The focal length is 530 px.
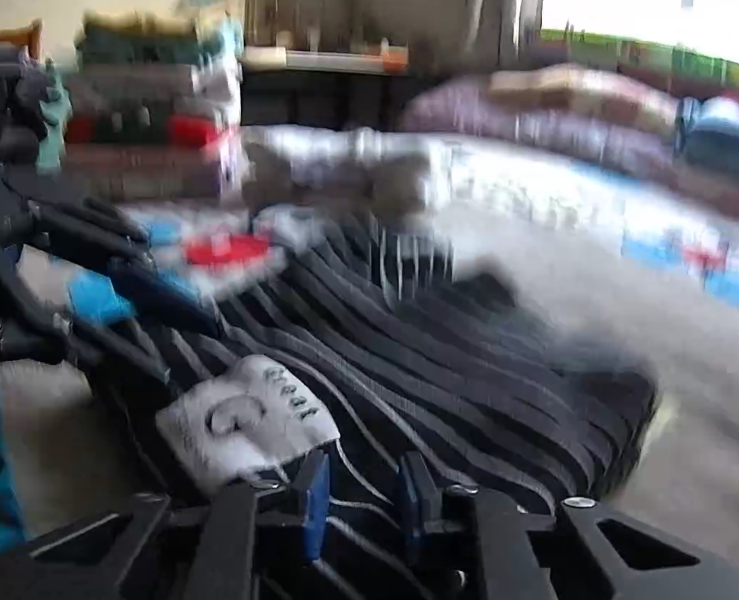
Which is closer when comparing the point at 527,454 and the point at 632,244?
the point at 527,454

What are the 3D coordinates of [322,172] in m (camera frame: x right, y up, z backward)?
(-0.051, 0.139, -0.567)

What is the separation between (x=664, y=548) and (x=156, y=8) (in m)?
2.09

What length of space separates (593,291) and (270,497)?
1.160ft

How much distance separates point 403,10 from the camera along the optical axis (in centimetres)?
195.1

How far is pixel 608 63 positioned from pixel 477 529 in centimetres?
171.4

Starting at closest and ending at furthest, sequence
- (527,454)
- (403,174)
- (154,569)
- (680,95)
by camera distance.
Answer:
(154,569)
(527,454)
(403,174)
(680,95)

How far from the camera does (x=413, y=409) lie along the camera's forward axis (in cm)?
17.3

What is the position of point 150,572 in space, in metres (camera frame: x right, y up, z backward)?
(-0.034, -0.041, -0.068)

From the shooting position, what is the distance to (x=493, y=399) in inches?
6.99

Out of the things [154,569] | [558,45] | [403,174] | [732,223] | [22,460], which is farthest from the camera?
[558,45]

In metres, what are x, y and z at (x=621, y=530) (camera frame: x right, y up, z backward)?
(0.041, -0.036, -0.073)

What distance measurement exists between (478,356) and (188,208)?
1.545 ft

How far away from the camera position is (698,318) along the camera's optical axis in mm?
363

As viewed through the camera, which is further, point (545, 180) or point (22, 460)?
point (545, 180)

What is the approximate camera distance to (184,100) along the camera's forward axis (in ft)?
1.84

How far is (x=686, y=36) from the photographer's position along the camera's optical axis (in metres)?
1.23

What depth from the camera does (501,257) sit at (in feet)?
1.50

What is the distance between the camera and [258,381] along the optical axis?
7.32 inches

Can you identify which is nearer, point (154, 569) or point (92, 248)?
point (154, 569)

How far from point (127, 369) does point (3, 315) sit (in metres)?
0.06

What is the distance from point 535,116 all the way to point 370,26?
1.18m

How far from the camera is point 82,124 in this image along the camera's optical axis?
54.6 centimetres
